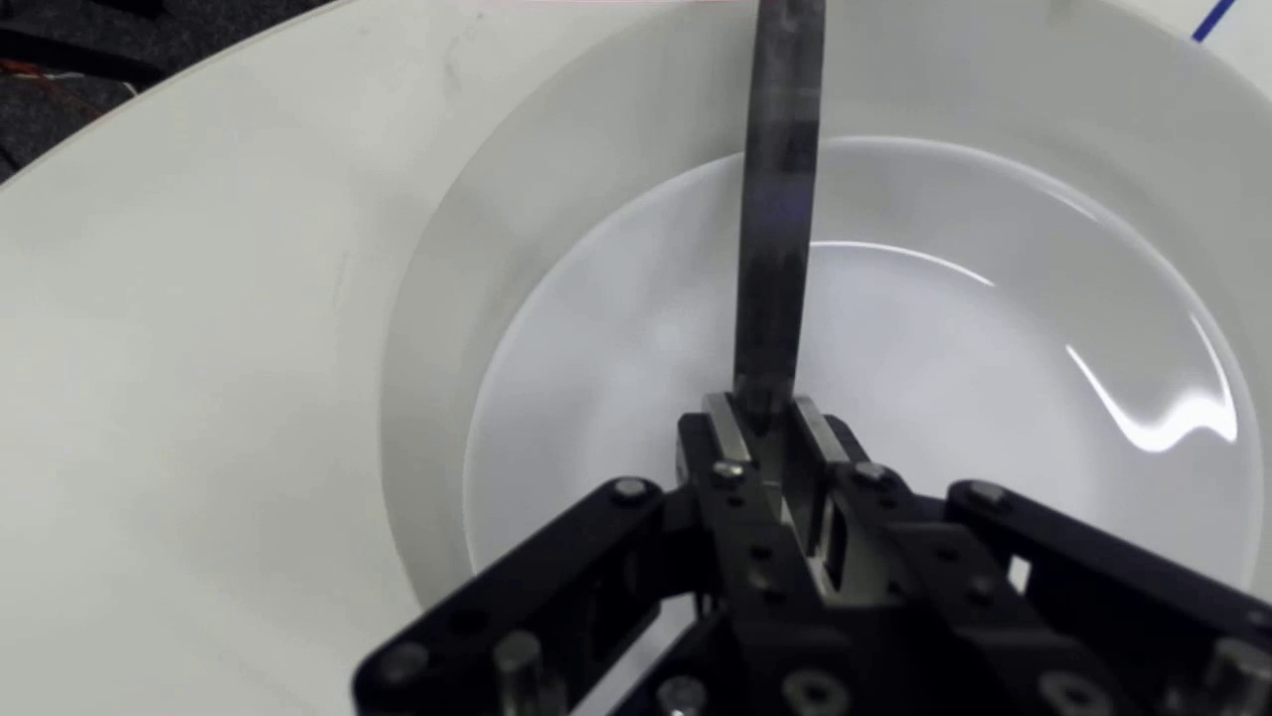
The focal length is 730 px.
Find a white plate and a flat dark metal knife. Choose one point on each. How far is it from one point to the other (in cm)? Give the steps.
White plate: pixel (437, 347), depth ≈ 19.9 cm
Flat dark metal knife: pixel (779, 199), depth ≈ 15.4 cm
Difference in the image plane ≈ 9.0 cm
Depth difference = 19.9 − 15.4 = 4.5 cm
Straight-line distance = √(difference in the image plane² + depth difference²) = √(9.0² + 4.5²) = 10.1 cm
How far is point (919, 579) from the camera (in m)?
0.098
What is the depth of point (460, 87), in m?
0.202
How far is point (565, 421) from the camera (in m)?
0.202
